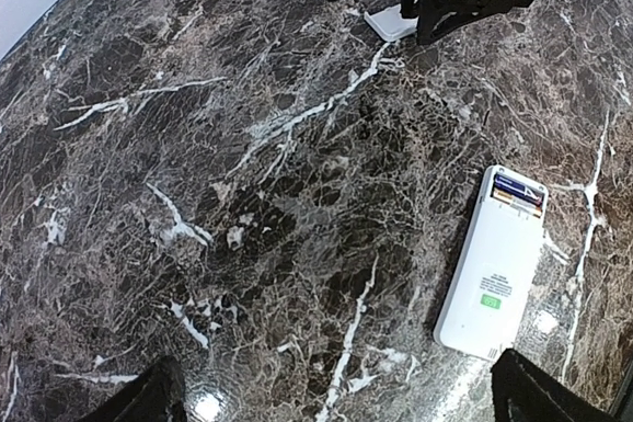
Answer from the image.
<question>How far away does the white remote control at (483, 310) sit from the point where this was shot?
Options: 0.365 m | 0.082 m | 0.135 m | 0.222 m</question>
<answer>0.222 m</answer>
<question>how far left or right do the fingers have to go to be in line with the white remote control at (483, 310)
Options: 0.096 m left | 0.096 m right</question>
<answer>0.096 m right</answer>
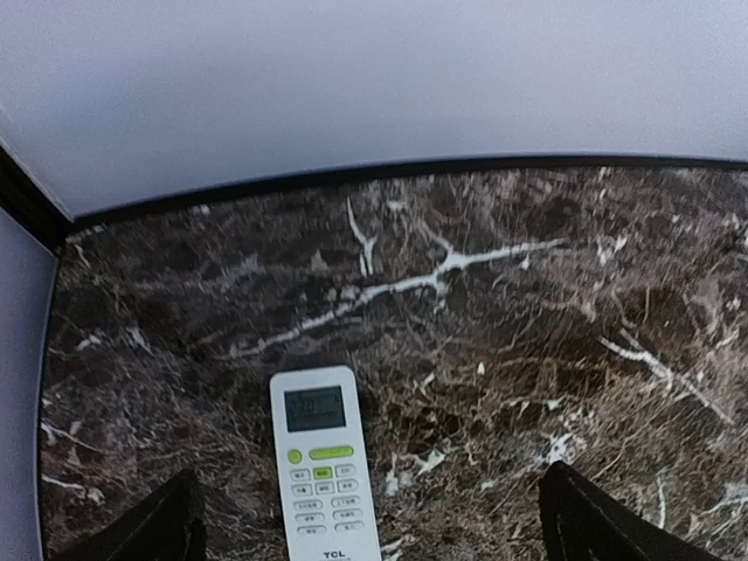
<question>How far away does the white remote control at (320, 455) sit from the point where this was shot?
Options: 0.057 m | 0.228 m | 0.029 m | 0.114 m</question>
<answer>0.228 m</answer>
<question>how far left or right do the fingers have to go to be in line with the white remote control at (320, 455)
Options: 0.029 m right | 0.029 m left</question>
<answer>0.029 m left</answer>
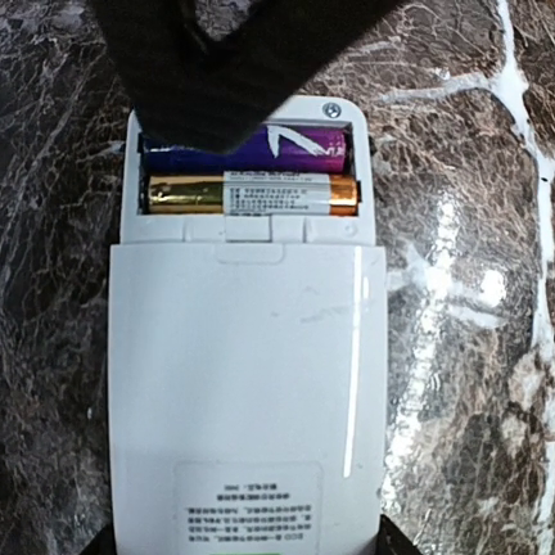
<question>How far away does the purple battery at (276, 148) sit from the point where this was shot?
Options: 0.055 m | 0.086 m</question>
<answer>0.086 m</answer>
<question>how far left or right do the fingers have to go to be in line with the purple battery at (276, 148)
Report lengths in meters.</question>
<answer>0.006 m right.</answer>
